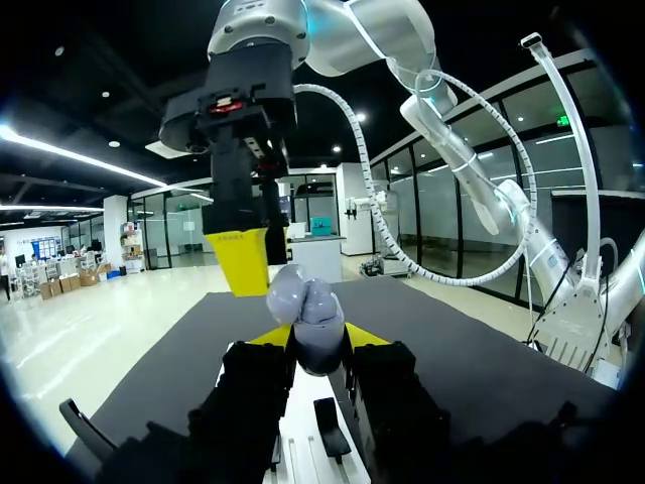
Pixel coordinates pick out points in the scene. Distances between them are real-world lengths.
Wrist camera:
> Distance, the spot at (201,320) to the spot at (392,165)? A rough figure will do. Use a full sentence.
The segment joining the spot at (201,320) and the spot at (392,165) has a length of 433 cm.
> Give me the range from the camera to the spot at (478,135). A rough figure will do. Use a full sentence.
The range from the camera to the spot at (478,135) is 196 cm.
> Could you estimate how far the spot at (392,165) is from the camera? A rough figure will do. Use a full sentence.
The camera sees the spot at (392,165) at a depth of 400 cm.
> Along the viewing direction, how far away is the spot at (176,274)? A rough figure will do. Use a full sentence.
From the lens, the spot at (176,274) is about 382 cm away.
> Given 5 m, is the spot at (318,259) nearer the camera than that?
yes
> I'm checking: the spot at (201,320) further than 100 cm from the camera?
no
